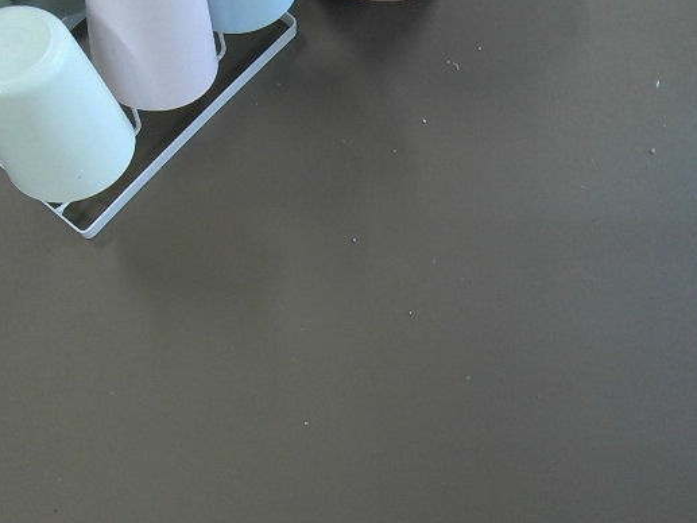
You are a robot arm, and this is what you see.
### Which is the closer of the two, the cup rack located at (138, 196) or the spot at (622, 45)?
the cup rack located at (138, 196)

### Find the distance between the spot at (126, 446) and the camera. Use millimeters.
408 mm

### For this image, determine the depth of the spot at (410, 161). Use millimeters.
482 mm

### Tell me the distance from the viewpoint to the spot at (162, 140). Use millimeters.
465 mm

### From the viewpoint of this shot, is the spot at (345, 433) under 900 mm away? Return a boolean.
true

